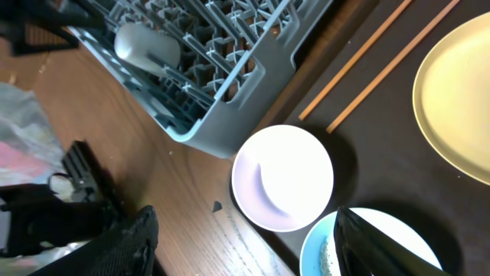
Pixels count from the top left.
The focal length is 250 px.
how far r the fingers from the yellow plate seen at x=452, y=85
Distance is 292 mm.
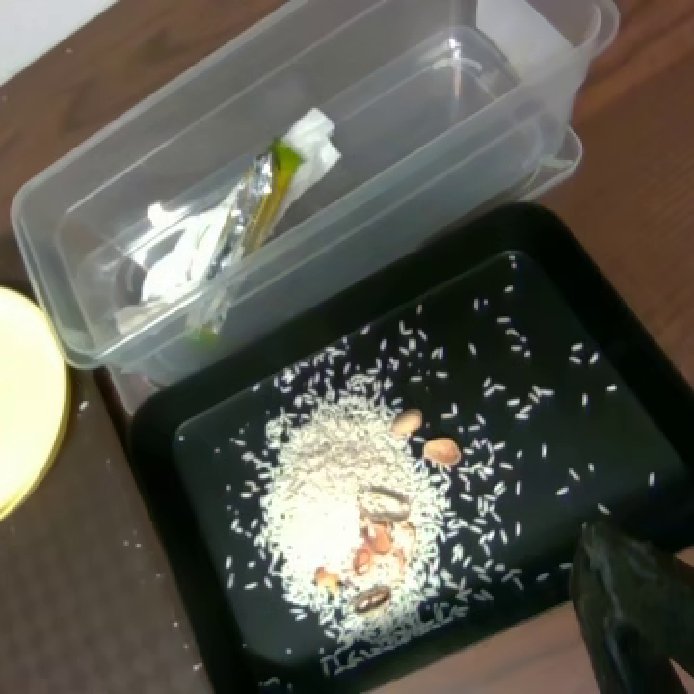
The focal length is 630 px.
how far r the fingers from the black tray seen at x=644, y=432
Distance is 294 mm.
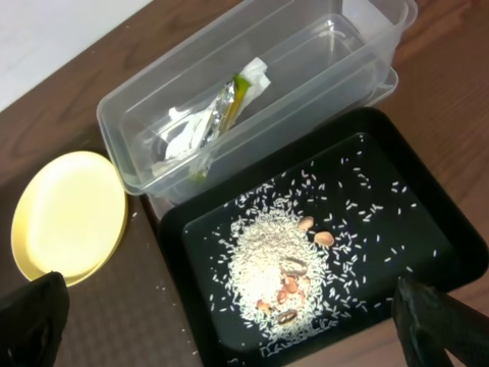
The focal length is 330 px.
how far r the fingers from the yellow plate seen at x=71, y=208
Distance is 422 mm.
